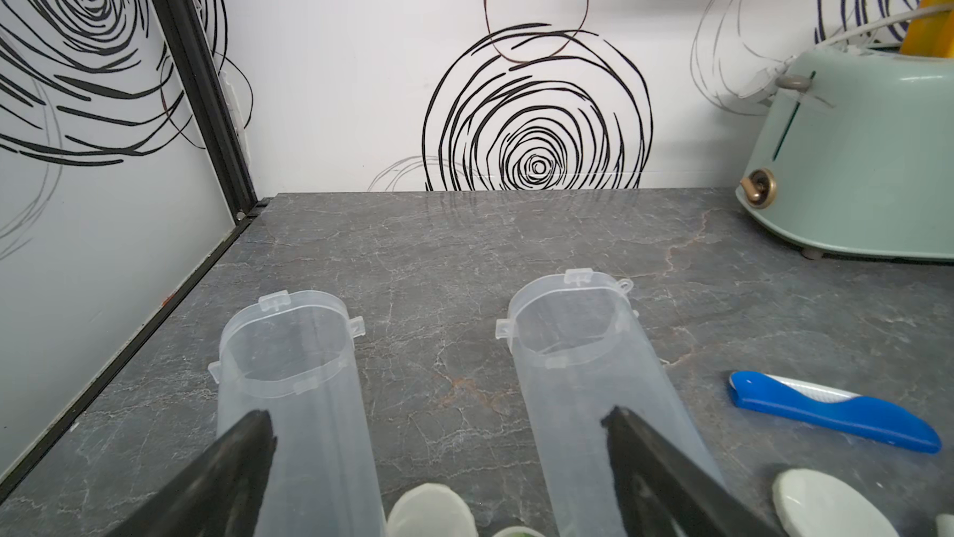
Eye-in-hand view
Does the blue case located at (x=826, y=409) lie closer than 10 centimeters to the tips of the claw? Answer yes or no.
no
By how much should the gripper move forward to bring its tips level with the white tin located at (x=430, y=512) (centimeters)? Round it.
Estimated 4 centimeters.
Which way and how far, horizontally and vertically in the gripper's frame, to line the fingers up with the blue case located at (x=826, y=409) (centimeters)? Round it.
Go 24 centimeters right and 11 centimeters down.
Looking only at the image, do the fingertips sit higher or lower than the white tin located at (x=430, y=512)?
The fingertips are higher in the image.
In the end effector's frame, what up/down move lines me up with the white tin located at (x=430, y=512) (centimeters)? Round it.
Move 12 centimeters down.
